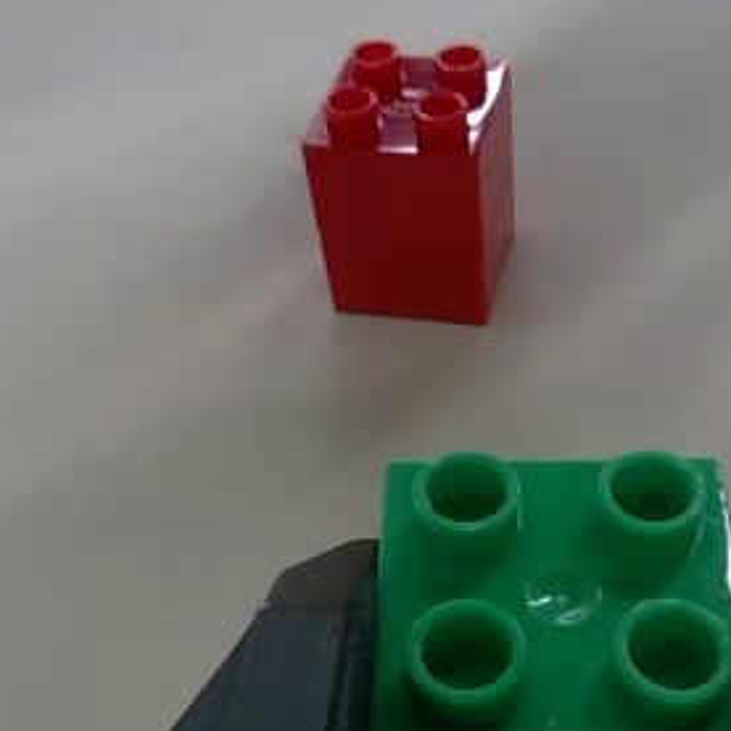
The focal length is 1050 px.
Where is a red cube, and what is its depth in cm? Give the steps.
Location: (407, 138)
Edges: (409, 56), (409, 317)
Apparent span = 317 - 56 = 261 px
Physical span ≈ 4.8 cm
Depth = focal length · physical span / apparent span = 1050 · 4.8 / 261 = 19.3 cm
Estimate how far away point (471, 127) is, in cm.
18.1
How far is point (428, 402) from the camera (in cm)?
20.1
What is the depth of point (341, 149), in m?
0.183
